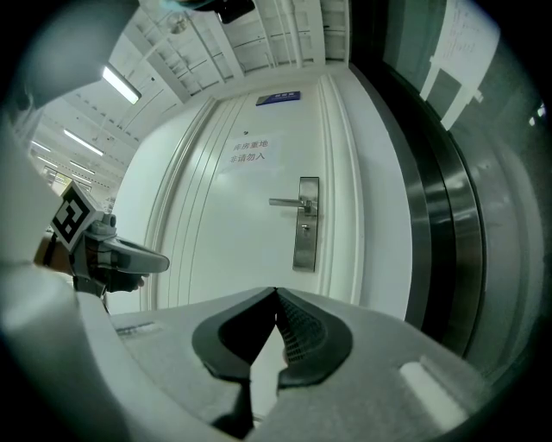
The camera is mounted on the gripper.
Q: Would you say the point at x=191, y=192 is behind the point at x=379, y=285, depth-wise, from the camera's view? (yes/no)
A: Yes.
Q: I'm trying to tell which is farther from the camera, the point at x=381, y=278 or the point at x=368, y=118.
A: The point at x=368, y=118.
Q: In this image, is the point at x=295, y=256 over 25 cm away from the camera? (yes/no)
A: Yes.
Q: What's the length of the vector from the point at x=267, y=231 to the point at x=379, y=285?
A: 39.8 cm.
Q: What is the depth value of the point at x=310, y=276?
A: 38.7 cm.
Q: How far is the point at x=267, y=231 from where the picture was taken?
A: 46.2 cm.
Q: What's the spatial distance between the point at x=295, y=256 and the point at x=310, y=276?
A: 8.0 cm.
